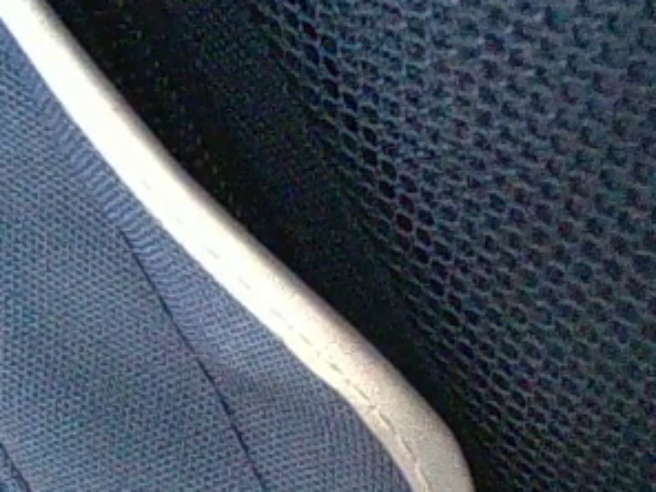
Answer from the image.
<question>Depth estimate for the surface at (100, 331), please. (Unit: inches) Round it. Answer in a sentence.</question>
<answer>Relative to the camera, the surface at (100, 331) sits at a depth of 5 in.</answer>
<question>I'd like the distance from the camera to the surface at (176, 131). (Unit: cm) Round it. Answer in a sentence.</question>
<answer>The surface at (176, 131) sits 10 cm from the camera.</answer>
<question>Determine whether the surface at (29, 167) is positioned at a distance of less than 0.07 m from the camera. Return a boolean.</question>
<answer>False</answer>
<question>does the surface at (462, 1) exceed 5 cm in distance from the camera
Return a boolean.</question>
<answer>True</answer>
